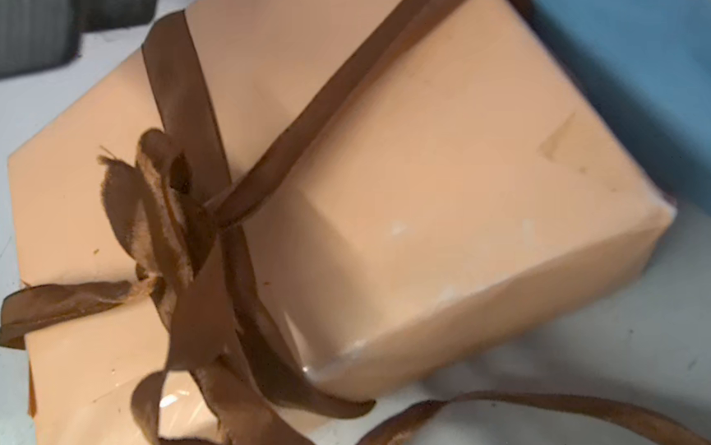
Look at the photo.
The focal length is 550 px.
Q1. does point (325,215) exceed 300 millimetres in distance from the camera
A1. No.

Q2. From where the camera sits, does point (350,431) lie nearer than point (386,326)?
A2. No.

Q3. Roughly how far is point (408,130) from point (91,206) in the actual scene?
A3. 101 millimetres.

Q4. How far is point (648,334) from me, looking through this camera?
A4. 175 millimetres.

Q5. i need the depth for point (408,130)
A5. 142 millimetres.

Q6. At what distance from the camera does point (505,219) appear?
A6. 128 millimetres.

